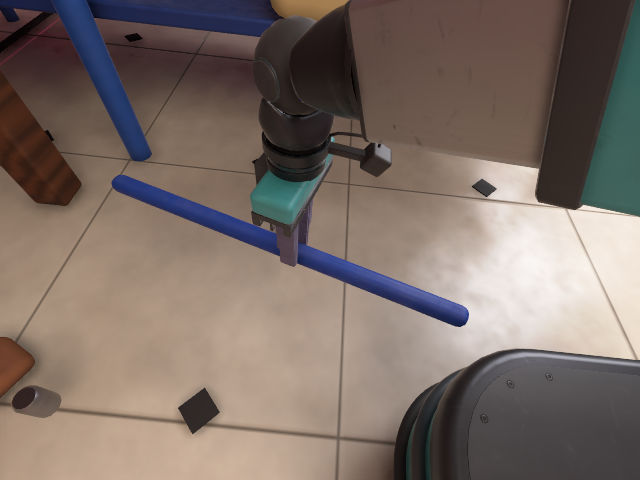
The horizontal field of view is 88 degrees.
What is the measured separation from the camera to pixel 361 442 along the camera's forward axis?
1.804ft

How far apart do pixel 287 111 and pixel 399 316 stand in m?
0.53

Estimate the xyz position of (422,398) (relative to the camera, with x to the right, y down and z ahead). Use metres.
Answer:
(0.156, 0.241, 0.500)

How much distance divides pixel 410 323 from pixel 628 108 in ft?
2.04

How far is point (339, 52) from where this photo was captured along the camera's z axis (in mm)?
191

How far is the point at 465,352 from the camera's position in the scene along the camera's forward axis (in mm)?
652

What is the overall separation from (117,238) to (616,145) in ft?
2.78

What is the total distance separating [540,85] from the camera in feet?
0.41

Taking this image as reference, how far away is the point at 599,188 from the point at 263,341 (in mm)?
597

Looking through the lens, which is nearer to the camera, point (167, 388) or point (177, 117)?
point (167, 388)

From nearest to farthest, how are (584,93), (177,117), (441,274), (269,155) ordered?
(584,93)
(269,155)
(441,274)
(177,117)

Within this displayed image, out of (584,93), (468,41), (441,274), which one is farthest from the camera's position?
(441,274)

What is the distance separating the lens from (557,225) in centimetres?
86.8

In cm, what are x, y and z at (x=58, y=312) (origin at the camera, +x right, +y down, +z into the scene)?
(-50.8, 14.1, 63.9)

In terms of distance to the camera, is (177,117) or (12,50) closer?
(177,117)

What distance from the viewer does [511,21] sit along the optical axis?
0.12 m

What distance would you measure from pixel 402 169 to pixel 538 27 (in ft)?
2.83

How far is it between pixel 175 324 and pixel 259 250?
9.07 inches

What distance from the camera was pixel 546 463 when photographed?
0.32 metres

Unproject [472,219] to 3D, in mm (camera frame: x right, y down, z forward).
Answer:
(398, -54, 858)

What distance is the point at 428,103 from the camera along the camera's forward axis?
16.2 cm

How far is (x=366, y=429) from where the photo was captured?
0.56m

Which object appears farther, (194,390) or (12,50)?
(12,50)
